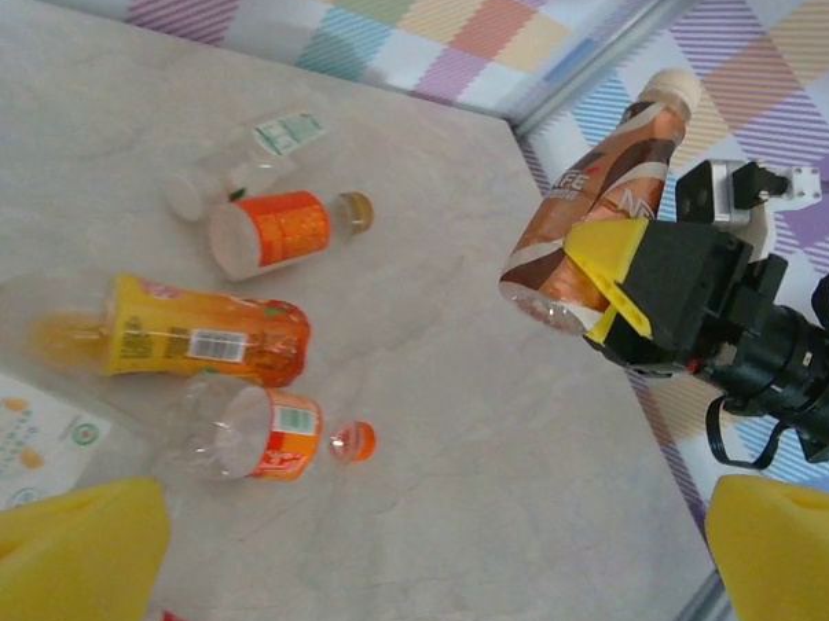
**Question:** Suppose the yellow-orange bottle seen at (193, 334) and the glossy brown bottle seen at (594, 190) trade spots. Would the yellow-orange bottle seen at (193, 334) then be the one farther right in the image?
**Answer:** yes

**Question:** From the camera's view, does putting your hand on the left side of the glossy brown bottle seen at (594, 190) and pushing move the glossy brown bottle seen at (594, 190) toward the yellow-orange bottle seen at (193, 334)?
**Answer:** no

